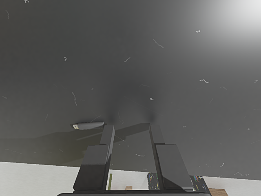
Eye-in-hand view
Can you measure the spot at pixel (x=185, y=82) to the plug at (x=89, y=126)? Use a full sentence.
The distance from the spot at pixel (x=185, y=82) to the plug at (x=89, y=126) is 128 millimeters.

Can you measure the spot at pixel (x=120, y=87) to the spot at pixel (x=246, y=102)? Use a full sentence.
The distance from the spot at pixel (x=120, y=87) to the spot at pixel (x=246, y=102) is 151 millimeters.

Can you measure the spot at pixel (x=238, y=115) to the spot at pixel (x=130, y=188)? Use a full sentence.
The distance from the spot at pixel (x=238, y=115) to the spot at pixel (x=130, y=188) is 2679 millimeters.

